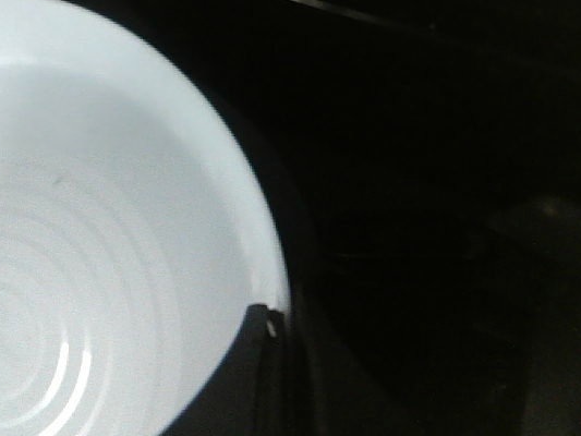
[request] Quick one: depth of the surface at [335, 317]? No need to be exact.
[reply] 14 cm
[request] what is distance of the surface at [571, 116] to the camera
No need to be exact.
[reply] 13 cm
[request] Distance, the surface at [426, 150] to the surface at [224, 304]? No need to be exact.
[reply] 6 cm
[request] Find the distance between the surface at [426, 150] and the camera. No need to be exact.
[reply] 14 cm
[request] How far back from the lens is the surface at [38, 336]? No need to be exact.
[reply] 15 cm
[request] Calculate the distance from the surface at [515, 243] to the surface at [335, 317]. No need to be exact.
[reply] 5 cm
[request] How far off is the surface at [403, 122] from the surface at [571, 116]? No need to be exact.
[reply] 4 cm
